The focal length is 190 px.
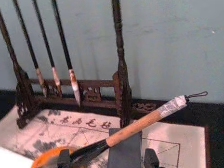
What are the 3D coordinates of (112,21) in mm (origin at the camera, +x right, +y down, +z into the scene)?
(2, -139, 433)

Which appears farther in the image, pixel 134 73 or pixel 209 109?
pixel 134 73

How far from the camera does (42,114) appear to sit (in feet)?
1.591

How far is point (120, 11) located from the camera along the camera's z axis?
297 millimetres

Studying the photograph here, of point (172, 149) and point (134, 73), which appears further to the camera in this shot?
point (134, 73)

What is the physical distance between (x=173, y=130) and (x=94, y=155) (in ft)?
0.580

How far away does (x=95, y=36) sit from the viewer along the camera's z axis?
0.465 metres

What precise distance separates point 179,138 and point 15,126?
1.248 feet

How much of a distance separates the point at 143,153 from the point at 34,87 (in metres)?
0.452

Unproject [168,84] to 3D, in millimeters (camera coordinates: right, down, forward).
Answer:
(131, 2, 457)

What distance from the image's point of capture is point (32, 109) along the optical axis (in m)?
0.467

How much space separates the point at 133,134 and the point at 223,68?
0.883ft

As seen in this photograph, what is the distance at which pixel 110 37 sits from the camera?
1.487 feet

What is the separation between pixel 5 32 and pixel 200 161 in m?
0.437

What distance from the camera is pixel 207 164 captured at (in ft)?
0.941

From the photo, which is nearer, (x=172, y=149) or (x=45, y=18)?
(x=172, y=149)

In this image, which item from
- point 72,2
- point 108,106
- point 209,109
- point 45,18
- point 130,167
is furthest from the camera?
point 45,18

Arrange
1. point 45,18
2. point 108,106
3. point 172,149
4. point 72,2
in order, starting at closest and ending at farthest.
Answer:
point 172,149
point 108,106
point 72,2
point 45,18

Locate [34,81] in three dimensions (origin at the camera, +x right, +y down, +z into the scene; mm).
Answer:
(-177, -6, 421)

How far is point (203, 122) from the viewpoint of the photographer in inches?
14.88

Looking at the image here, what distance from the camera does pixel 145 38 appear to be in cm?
42.5

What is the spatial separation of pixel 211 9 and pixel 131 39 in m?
0.159

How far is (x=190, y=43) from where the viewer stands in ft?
1.310
